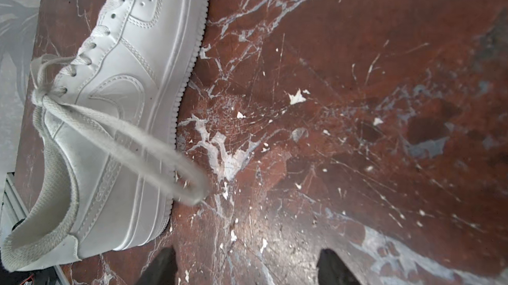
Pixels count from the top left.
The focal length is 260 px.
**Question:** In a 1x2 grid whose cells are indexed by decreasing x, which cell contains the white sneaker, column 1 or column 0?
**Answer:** column 1

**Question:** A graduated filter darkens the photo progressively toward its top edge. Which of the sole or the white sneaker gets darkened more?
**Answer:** the white sneaker

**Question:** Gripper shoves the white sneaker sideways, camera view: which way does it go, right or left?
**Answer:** left

